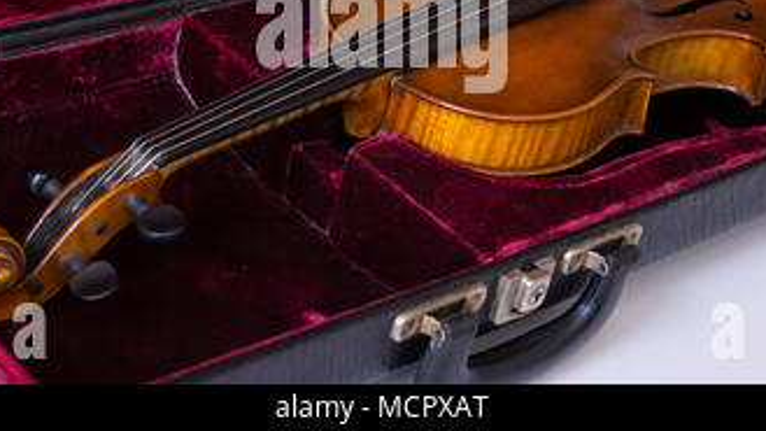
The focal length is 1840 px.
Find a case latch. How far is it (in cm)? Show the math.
Pixel: (436, 313)
Edge pixels: (389, 336), (485, 290)
Size in pixels = √((485 - 389)² + (336 - 290)²) = 106 px
Actual size ≈ 4.3 cm
Distance from the camera = focal length · actual size / size in pixels = 1840 · 4.3 / 106 = 74.6 cm
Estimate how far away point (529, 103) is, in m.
0.80
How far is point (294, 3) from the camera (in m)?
0.93
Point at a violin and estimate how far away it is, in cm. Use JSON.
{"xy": [559, 78], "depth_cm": 82.7}
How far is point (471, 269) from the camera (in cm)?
76.2
